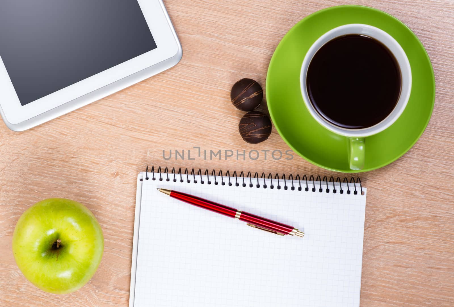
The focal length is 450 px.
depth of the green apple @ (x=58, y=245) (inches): 14.8
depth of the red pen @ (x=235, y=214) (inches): 16.0
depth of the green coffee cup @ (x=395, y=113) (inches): 13.9
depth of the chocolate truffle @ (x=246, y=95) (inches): 15.4
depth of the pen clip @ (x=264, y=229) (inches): 16.1
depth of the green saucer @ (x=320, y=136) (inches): 15.4
